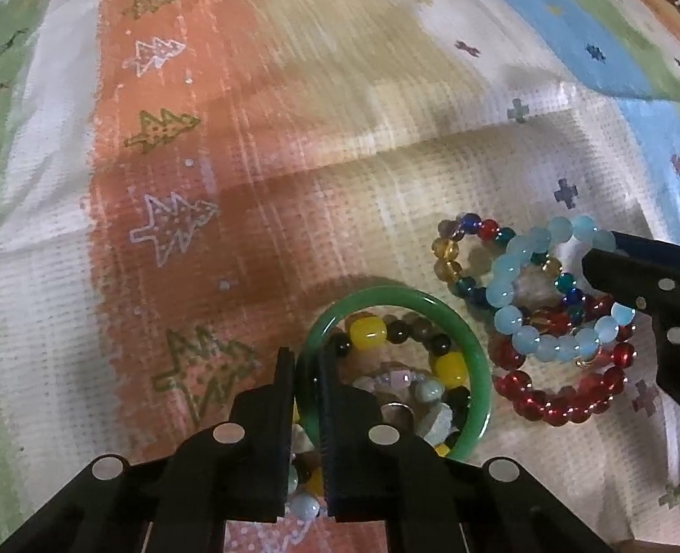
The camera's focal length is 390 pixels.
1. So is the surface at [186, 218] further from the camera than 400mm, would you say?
no
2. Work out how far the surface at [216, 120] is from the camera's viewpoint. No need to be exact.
About 181mm.
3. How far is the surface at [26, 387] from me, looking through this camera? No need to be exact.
The camera is 126mm from the surface at [26, 387].
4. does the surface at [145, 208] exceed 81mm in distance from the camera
yes
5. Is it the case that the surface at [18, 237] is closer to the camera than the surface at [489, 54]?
yes
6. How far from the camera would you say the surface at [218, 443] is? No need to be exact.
I'd estimate 73mm.
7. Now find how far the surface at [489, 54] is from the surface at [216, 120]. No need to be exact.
About 177mm.
